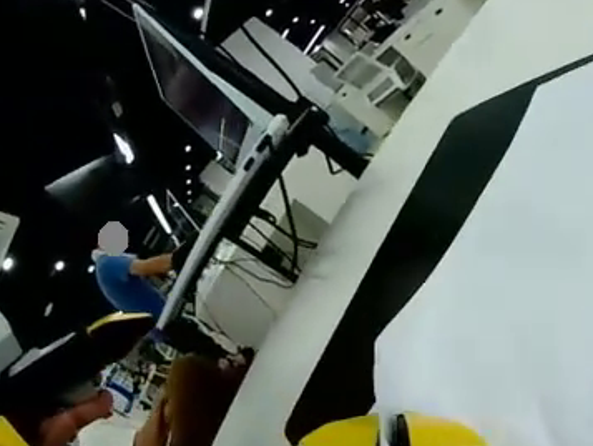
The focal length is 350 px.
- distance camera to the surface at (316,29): 494.4 cm
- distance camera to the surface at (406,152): 37.5 cm
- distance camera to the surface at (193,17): 347.5 cm
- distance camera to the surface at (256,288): 154.7 cm
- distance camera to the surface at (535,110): 19.0 cm
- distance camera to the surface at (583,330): 7.9 cm
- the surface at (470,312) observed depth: 13.9 cm
